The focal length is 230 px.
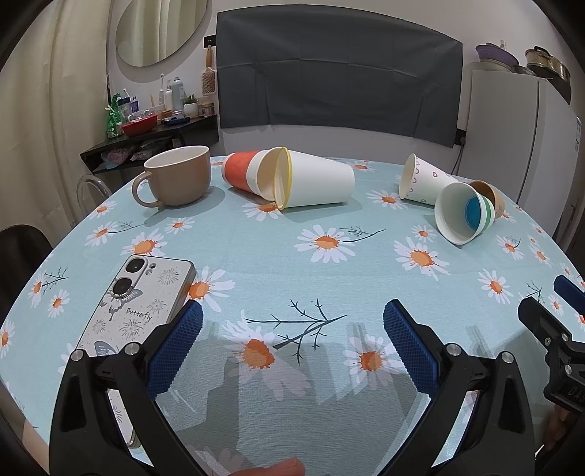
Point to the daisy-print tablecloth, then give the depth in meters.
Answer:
[255,249], 0.217 meters

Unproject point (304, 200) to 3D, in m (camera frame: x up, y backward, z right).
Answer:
(0.045, -0.264, 0.014)

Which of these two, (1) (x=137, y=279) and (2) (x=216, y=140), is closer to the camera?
(1) (x=137, y=279)

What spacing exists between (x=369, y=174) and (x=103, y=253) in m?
0.450

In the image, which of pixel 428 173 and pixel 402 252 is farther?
pixel 428 173

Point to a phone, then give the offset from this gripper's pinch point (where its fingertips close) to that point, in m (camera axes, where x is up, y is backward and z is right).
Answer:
(142, 300), offset (-0.014, -0.012, -0.116)

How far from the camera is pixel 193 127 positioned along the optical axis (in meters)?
0.715

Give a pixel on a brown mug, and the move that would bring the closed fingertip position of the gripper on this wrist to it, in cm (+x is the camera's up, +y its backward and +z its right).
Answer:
(180,176), offset (11.4, -12.3, -14.1)

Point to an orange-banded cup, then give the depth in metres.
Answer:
(239, 170), 0.283 metres

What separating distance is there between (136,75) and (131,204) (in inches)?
40.23

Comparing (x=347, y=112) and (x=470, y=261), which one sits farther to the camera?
(x=347, y=112)

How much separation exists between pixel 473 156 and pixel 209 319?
1231 mm

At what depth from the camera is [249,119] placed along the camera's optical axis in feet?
2.934

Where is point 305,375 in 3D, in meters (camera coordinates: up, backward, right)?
(-0.083, -0.119, 0.008)

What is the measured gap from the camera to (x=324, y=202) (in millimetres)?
280

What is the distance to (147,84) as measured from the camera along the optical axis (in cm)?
74.1

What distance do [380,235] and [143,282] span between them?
0.794ft

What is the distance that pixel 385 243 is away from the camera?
228mm

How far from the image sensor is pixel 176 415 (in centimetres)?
8.9

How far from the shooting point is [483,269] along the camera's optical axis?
0.190m

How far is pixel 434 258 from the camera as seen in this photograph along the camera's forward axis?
20.8 cm
